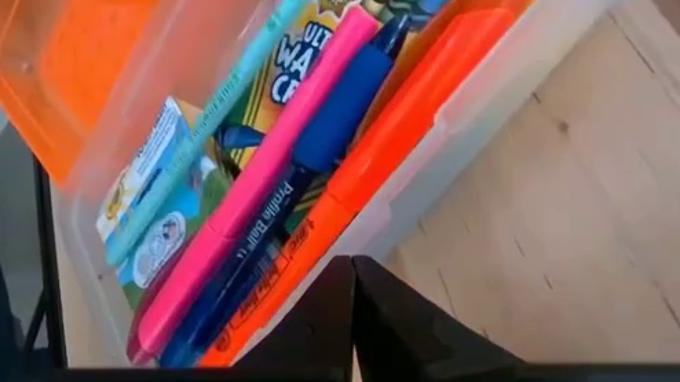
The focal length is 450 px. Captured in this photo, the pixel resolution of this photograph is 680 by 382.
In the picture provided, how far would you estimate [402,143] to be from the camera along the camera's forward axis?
4.61 inches

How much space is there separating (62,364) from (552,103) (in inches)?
11.39

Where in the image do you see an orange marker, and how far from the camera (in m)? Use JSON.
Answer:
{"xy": [421, 92], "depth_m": 0.115}

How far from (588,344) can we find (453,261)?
38 millimetres

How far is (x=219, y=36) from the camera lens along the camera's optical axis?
7.87 inches

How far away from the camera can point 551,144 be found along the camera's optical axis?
0.119 m

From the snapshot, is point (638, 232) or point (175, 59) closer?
point (638, 232)

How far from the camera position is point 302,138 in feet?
0.445

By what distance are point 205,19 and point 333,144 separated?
0.116 m

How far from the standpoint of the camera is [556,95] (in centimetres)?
11.9

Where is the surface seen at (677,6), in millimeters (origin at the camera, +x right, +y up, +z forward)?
(78, 43, 107)

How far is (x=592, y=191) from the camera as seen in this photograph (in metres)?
0.112

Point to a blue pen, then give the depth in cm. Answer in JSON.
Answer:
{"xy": [326, 135], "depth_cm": 13.3}

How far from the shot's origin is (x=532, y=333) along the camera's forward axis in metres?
0.116

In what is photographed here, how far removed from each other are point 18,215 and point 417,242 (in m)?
2.556

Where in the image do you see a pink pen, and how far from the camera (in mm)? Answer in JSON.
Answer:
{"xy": [255, 180], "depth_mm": 139}

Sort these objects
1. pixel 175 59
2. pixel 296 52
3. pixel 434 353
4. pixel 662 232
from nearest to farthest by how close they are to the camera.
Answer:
pixel 434 353
pixel 662 232
pixel 296 52
pixel 175 59

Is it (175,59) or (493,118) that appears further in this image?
(175,59)

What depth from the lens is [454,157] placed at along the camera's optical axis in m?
0.125

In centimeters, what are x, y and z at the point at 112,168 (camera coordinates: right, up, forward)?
(-12.3, 1.2, 23.3)

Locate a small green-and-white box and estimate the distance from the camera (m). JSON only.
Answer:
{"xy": [161, 210], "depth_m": 0.176}
